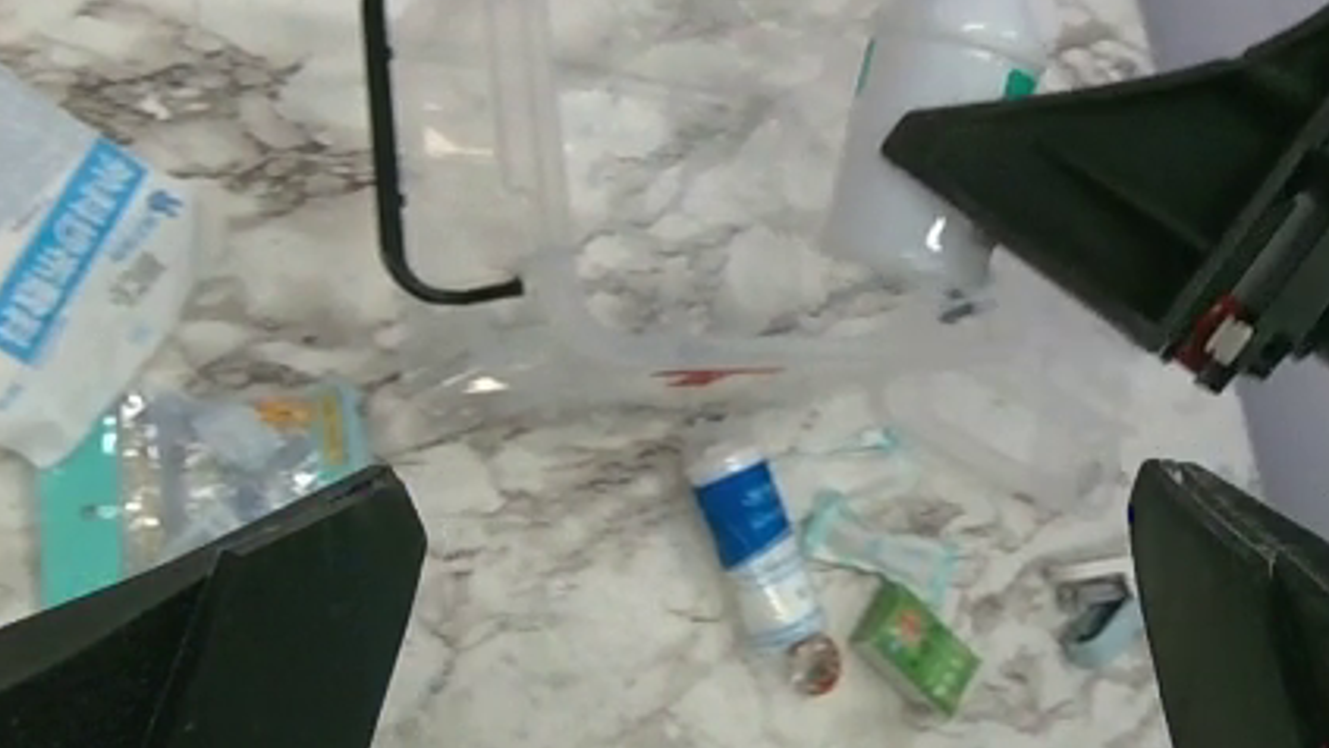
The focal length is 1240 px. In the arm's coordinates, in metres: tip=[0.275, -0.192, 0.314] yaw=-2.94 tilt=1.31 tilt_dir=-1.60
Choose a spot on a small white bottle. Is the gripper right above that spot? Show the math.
Small white bottle: at (956, 39)
Spot straight below the gripper: (141, 667)
Error right in the image: about 0.096 m
Error up in the image: about 0.131 m
Image right, in the arm's axes = (cos(yaw), sin(yaw)) = (cos(-2.94), sin(-2.94)) = (-0.980, -0.200)
Image up, in the arm's axes = (-sin(yaw), cos(yaw)) = (0.200, -0.980)
Move = error right * image right + error up * image up = 0.096 * (-0.980, -0.200) + 0.131 * (0.200, -0.980) = (-0.068, -0.148) m
Goal = tip + move = (0.275, -0.192) + (-0.068, -0.148) = (0.207, -0.340) m
Length of the move = sqrt((-0.068)^2 + (-0.148)^2) = 0.163 m
Lined up (within 0.02 m)? 0.163 >= 0.02, so no
